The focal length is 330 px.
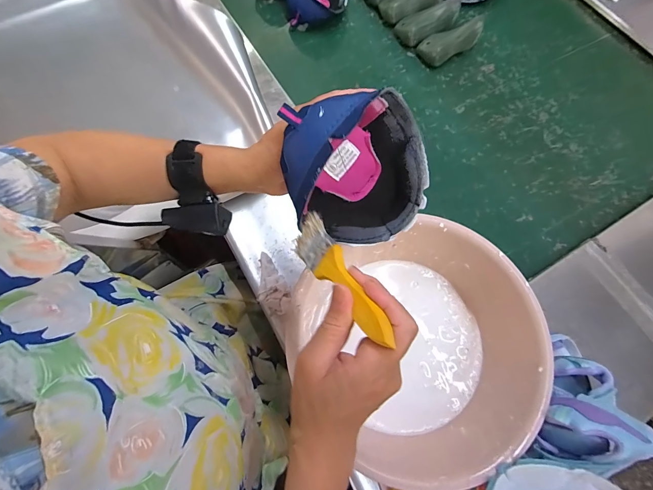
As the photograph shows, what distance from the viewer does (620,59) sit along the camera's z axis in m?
0.78

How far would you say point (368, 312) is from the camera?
0.23 meters

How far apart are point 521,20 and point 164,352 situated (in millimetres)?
1033

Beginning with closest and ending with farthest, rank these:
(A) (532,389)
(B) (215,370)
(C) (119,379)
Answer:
(C) (119,379) → (B) (215,370) → (A) (532,389)

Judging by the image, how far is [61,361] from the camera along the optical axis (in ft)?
0.63

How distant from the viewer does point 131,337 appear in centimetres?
24.5

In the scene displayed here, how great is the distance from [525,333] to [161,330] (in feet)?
1.38

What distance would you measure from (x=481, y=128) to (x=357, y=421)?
2.181 feet

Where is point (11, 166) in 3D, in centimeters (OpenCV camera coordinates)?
(-24.7, -6.1, 25.6)

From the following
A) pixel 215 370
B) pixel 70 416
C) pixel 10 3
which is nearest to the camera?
pixel 70 416

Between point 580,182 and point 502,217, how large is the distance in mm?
194

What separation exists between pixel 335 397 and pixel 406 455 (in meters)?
0.23

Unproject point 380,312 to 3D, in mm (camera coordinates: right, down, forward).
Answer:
(37, 46, 224)

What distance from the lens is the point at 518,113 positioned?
707 millimetres

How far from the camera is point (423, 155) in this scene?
12.33 inches

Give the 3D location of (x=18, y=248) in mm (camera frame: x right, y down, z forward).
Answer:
(-184, 2, 194)

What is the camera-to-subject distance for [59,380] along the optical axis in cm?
18.5

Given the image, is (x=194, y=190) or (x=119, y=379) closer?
(x=119, y=379)

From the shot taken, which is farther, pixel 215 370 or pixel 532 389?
pixel 532 389

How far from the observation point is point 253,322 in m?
0.57

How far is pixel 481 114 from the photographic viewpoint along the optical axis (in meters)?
0.70

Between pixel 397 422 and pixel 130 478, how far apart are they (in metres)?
0.35

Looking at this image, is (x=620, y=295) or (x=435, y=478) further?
(x=620, y=295)
